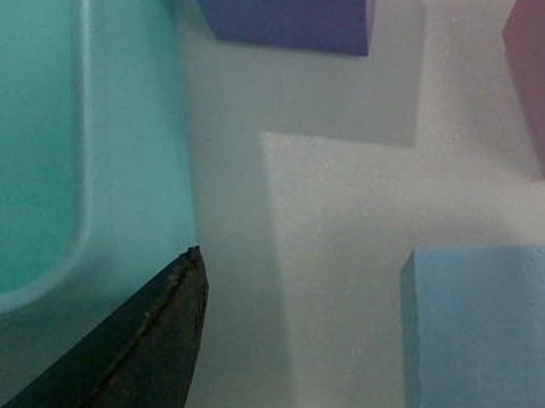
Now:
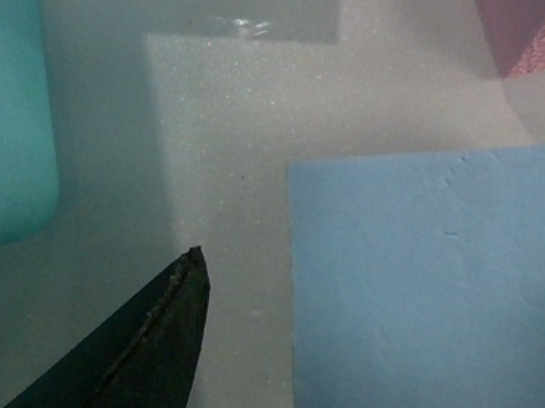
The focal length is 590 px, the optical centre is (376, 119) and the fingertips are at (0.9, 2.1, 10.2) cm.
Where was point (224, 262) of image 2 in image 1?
[330, 322]
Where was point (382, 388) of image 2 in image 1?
out of view
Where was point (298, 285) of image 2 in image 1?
[423, 338]
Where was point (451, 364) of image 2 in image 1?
[532, 400]
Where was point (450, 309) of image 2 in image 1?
[530, 361]
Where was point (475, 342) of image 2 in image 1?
out of view
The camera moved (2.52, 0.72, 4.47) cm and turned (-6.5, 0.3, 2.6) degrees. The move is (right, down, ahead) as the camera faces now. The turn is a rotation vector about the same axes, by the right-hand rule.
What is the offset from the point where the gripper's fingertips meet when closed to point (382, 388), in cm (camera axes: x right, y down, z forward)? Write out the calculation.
Same point in image 1: out of view, so can't triangulate
Estimated depth: about 9.4 cm
Right of the camera = (x - centre x) * depth / focal length = (382 - 376) * 9.4 / 590 = 0.1 cm
Down from the camera = (y - centre y) * depth / focal length = (388 - 119) * 9.4 / 590 = 4.3 cm
From the fingertips = (right, down, depth) - fingertips = (0.1, 4.3, 9.4) - (0.9, 2.1, 10.2) = (-0.8, 2.2, -0.8) cm
Between the fingers? maybe
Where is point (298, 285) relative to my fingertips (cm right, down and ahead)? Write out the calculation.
Same point in image 1: (423, 338)
Lens distortion: small
Corrected for the turn = (423, 338) rotated by (6.5, -0.3, -2.6) degrees = (426, 262)
Shift in x = 426 - 298 = 128 px
Pixels from centre = 426 - 376 = 50 px
Depth = (focal length * move right - pixels from centre * move ahead) / shift = (590 * 2.52 - 50 * 4.47) / 128 = (1486.8 - 223.5) / 128 = 1263.3 / 128 = 9.9 cm
Right of the camera = (x - centre x) * depth / focal length = (298 - 376) * 9.9 / 590 = -1.3 cm
Down from the camera = (y - centre y) * depth / focal length = (285 - 119) * 9.9 / 590 = 2.8 cm
From the fingertips = (right, down, depth) - fingertips = (-1.3, 2.8, 9.9) - (0.9, 2.1, 10.2) = (-2.2, 0.7, -0.3) cm
Between the fingers? maybe
